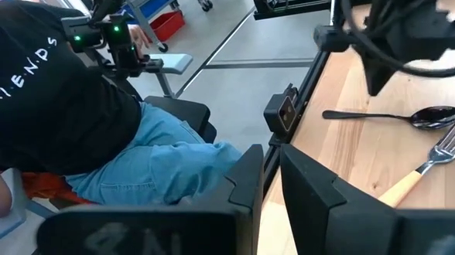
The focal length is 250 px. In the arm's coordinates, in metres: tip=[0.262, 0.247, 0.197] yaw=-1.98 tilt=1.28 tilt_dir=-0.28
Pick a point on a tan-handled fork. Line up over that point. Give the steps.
Tan-handled fork: pixel (422, 172)
Spot straight below the gripper: below the picture
Error right in the picture ≈ 0.120 m
Error up in the picture ≈ 0.105 m
Picture right, in the arm's axes = (cos(yaw), sin(yaw)) = (cos(-1.98), sin(-1.98)) = (-0.398, -0.917)
Picture up, in the arm's axes = (-sin(yaw), cos(yaw)) = (0.917, -0.398)
Move = error right × picture right + error up × picture up = 0.120 × (-0.398, -0.917) + 0.105 × (0.917, -0.398) = (0.049, -0.152) m
Goal = tip + move = (0.262, 0.247) + (0.049, -0.152) = (0.311, 0.095) m
Distance to move = √(0.049² + (-0.152)²) = 0.160 m
Already lined up (within 0.02 m)? 0.160 ≥ 0.02, so no
